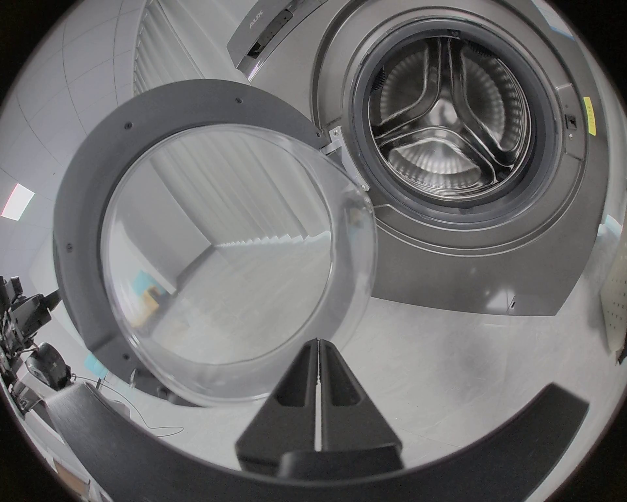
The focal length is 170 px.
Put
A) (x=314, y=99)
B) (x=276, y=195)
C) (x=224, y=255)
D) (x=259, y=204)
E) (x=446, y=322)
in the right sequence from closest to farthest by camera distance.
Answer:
(x=314, y=99) < (x=446, y=322) < (x=276, y=195) < (x=259, y=204) < (x=224, y=255)

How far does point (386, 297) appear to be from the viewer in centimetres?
54.5

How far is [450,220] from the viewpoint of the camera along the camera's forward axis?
25.6cm

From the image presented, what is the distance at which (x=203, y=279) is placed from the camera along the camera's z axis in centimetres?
194.1

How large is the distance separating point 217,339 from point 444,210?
1204 mm

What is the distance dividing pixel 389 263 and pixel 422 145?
37.6cm

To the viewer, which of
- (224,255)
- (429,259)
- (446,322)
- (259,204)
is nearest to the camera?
(429,259)

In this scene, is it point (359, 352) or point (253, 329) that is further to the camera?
point (253, 329)

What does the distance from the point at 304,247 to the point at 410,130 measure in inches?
37.49

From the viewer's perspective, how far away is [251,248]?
1845 millimetres

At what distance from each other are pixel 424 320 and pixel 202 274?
102.09 inches

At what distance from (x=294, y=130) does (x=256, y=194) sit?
1.133 meters

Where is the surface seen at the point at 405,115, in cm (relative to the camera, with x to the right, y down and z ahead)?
(26.5, -39.4, 37.4)

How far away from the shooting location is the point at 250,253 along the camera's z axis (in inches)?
68.46

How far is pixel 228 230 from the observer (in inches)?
82.38

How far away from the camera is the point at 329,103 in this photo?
0.233m

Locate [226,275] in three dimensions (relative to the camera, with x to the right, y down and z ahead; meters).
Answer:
(-0.900, 0.254, 1.624)

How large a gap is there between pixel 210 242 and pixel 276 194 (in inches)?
98.58

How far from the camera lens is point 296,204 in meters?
1.088

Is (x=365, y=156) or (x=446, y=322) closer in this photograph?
(x=365, y=156)

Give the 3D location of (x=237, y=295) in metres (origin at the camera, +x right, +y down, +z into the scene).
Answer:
(-0.559, 0.328, 1.166)

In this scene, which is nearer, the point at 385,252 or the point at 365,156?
the point at 365,156

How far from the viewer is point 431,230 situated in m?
0.289
